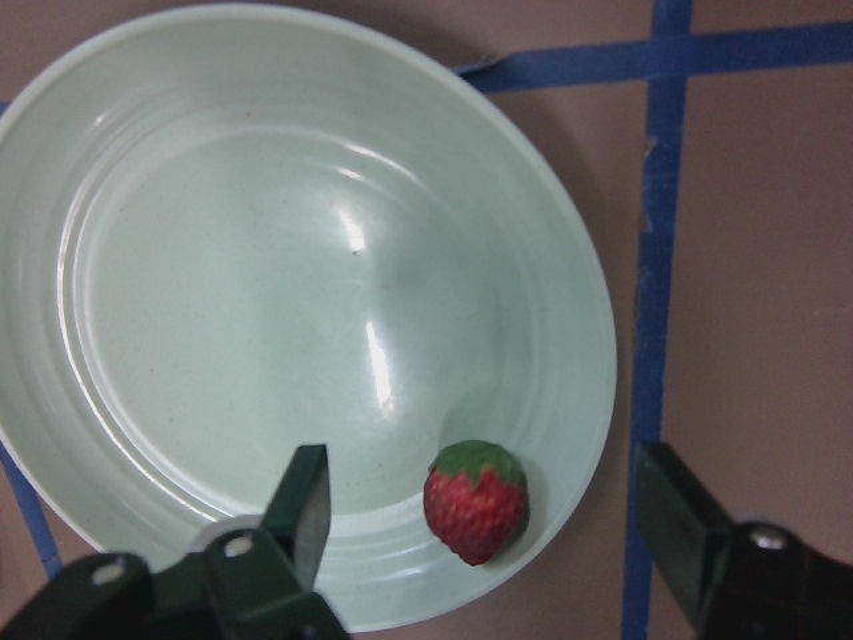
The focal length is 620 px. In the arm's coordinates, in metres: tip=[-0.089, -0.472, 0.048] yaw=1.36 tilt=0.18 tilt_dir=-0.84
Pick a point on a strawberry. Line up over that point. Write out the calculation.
Strawberry: at (475, 487)
Going straight down, the gripper lands at: (489, 395)
Gap right in the picture: about -0.003 m
Gap up in the picture: about -0.022 m
Picture right, in the arm's axes = (cos(yaw), sin(yaw)) = (cos(1.36), sin(1.36)) = (0.209, 0.978)
Picture up, in the arm's axes = (-sin(yaw), cos(yaw)) = (-0.978, 0.209)
Move = gap right * picture right + gap up * picture up = -0.003 * (0.209, 0.978) + (-0.022) * (-0.978, 0.209) = (0.021, -0.008) m
Goal = tip + move = (-0.089, -0.472) + (0.021, -0.008) = (-0.068, -0.480) m
Length of the move = sqrt(0.021^2 + (-0.008)^2) = 0.022 m
Already lined up (within 0.02 m)? 0.022 >= 0.02, so no
